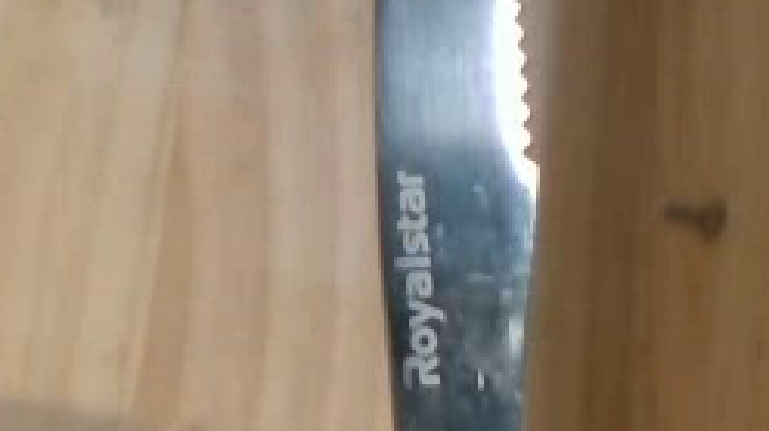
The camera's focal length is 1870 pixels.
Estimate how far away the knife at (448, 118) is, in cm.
17.6
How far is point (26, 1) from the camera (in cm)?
39.5
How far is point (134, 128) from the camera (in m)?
0.391
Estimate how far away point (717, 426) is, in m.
0.335
